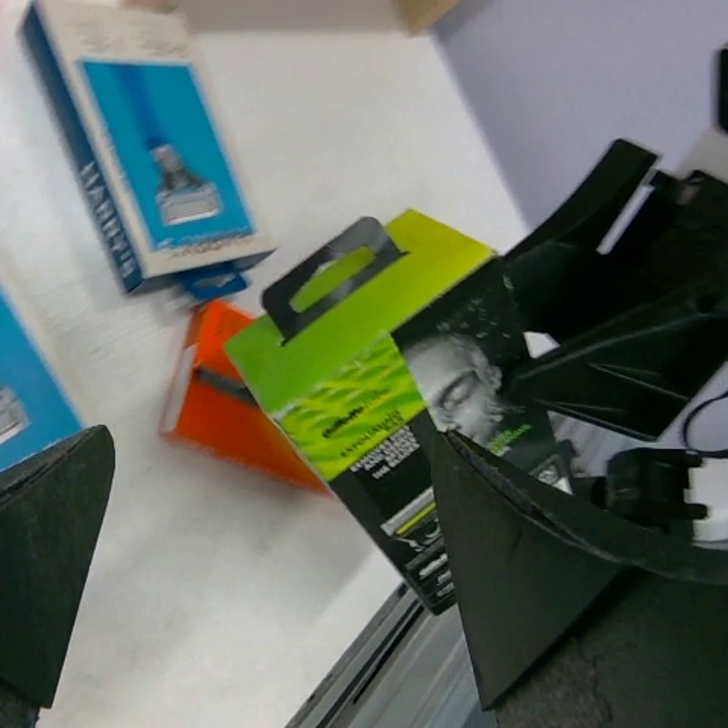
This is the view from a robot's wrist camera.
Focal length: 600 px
Suppose the orange pack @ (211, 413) is slid to the left in the camera's view while the gripper stays still. Relative to the gripper, is the orange pack moving toward it or away from it?
Answer:
away from it
If the two vertical halves of the frame changed places, would the orange pack be found to the right of the centre line?
Answer:
yes
Suppose a fan blew on the box @ (161, 182) from the side that faces the centre of the picture. Which way would it get pushed, left or right?
Answer:
left
